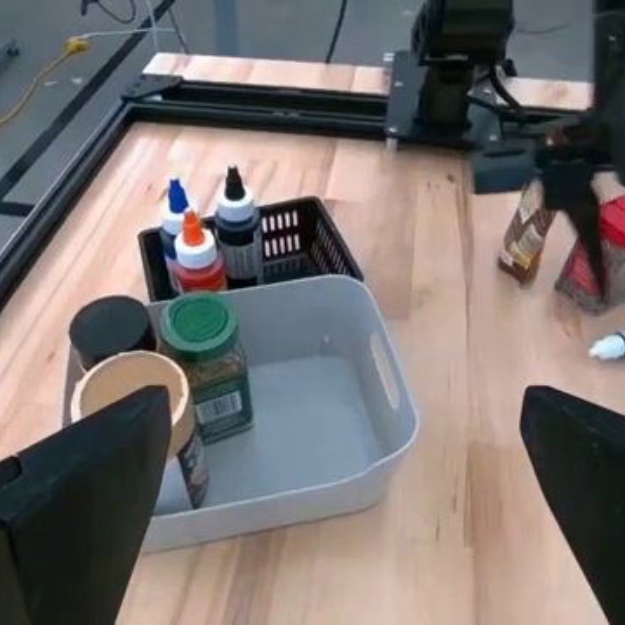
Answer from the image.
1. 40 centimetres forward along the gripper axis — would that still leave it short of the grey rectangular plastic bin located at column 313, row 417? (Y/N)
N
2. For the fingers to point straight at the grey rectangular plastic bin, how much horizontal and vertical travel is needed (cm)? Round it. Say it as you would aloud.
zero centimetres to the left, fifteen centimetres down
